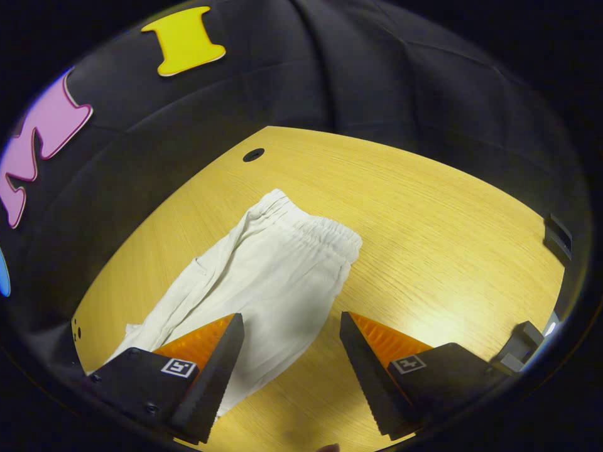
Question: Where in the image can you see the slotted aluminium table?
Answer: I can't answer that: there isn't a slotted aluminium table in the photo.

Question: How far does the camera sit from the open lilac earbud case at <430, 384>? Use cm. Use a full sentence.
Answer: I'd need a view that shows the open lilac earbud case, and this one doesn't.

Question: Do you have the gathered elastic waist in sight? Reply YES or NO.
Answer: YES

